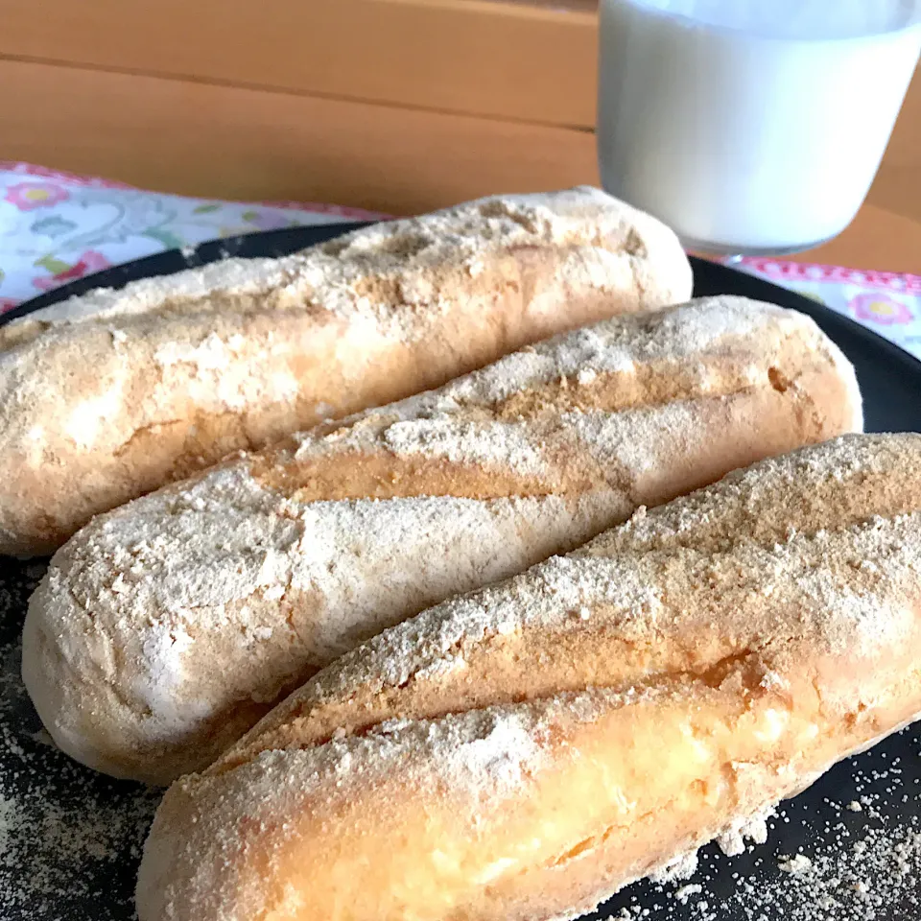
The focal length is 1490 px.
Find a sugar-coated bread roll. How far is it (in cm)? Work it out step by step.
Location: (403, 522)
Opposite edges: (29, 689), (817, 332)
Size in pixels = sqrt((817 - 29)**2 + (689 - 332)**2) = 865 px
True size ~ 16.0 cm
Depth = focal length * true size / size in pixels = 1490 * 16.0 / 865 = 27.6 cm
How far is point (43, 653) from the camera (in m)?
0.263
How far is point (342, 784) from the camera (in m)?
0.234
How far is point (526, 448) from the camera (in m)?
0.285
